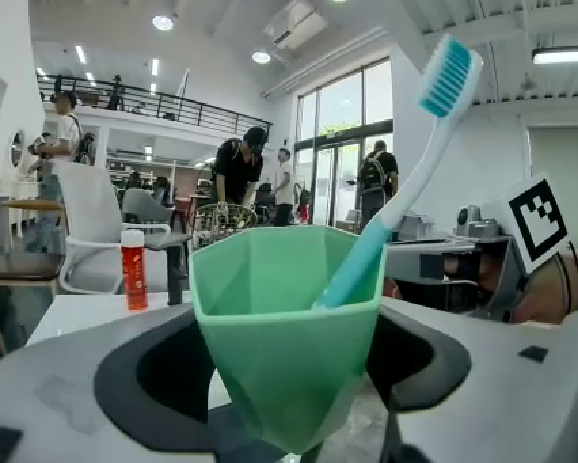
Question: camera to the surface at <383, 131> distance pls
Tell me briefly.
Answer: Looks like 4.10 m.

Question: How far back from the lens is the surface at <449, 216>? Tell me briefly.
Answer: Approximately 3.04 m.

Question: which is deeper the surface at <145, 140> or the surface at <411, 122>
Answer in a sentence.
Answer: The surface at <145, 140> is more distant.

Question: Estimate the camera's range to the surface at <319, 38>. Answer in a sentence.
Answer: That's 4.25 m.

Question: the depth at the surface at <316, 29>? Answer in a sentence.
Answer: Its depth is about 3.59 m.

Question: Tell me how far into the scene the surface at <361, 158> sits, measured from the camera. Answer in a sentence.
Answer: The depth is 4.73 m.

